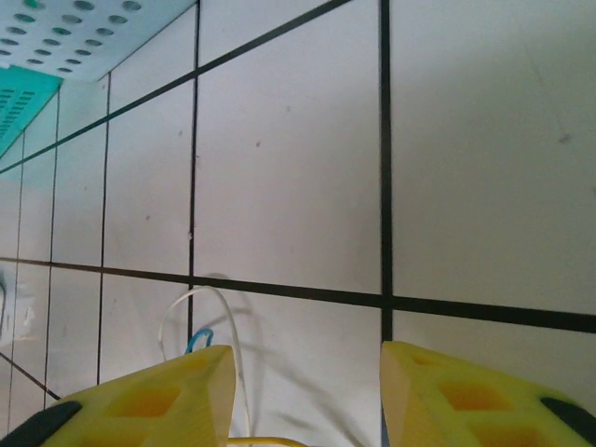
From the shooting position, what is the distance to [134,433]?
0.059m

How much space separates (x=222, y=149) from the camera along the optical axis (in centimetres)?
16.2

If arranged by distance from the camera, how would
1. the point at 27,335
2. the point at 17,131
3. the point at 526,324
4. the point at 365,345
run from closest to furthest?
the point at 526,324
the point at 365,345
the point at 27,335
the point at 17,131

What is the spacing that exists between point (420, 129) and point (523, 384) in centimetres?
6.8

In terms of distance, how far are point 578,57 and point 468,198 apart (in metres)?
0.038

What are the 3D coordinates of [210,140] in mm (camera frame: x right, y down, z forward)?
(-40, -40, 168)

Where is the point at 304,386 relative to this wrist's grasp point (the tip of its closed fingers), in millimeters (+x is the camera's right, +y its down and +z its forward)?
(0, 21, 34)

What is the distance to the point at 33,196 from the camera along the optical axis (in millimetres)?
341

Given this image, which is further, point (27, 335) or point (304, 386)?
point (27, 335)

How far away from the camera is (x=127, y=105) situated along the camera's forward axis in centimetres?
22.5

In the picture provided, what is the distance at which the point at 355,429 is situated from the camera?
114 millimetres

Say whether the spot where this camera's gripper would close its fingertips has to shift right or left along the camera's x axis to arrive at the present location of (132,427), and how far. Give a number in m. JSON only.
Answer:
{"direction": "left", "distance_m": 0.029}

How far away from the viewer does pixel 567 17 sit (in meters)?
0.083

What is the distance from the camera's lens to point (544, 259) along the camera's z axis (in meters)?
0.084

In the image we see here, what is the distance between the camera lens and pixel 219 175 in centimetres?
16.2

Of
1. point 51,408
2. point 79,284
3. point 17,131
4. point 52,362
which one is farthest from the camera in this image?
point 17,131

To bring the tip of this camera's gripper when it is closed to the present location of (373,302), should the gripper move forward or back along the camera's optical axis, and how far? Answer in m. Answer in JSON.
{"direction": "forward", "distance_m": 0.019}

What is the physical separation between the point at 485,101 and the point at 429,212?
3.2cm

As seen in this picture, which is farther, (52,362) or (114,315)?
(52,362)

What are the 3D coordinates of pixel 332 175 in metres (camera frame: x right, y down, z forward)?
(0.012, -0.017, 0.123)

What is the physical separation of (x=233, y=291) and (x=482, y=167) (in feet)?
0.341

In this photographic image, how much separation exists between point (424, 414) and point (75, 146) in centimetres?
30.2

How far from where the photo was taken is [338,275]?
0.120 meters

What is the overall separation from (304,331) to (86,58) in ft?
0.686

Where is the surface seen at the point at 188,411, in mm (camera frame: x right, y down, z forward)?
(-18, 31, 62)

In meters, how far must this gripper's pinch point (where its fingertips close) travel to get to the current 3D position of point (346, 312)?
0.029

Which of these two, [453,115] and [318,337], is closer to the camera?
[453,115]
